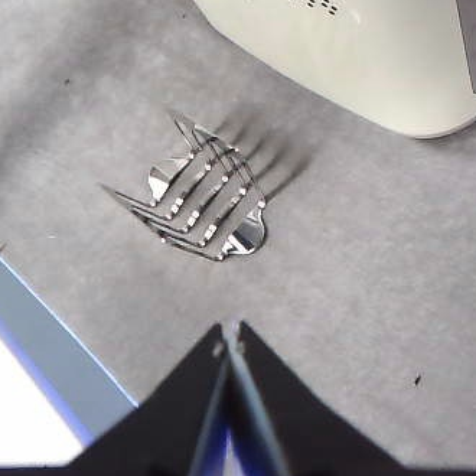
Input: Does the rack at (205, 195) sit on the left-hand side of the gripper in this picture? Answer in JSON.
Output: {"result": true}
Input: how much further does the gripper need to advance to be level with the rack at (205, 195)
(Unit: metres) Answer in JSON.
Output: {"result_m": 0.351}
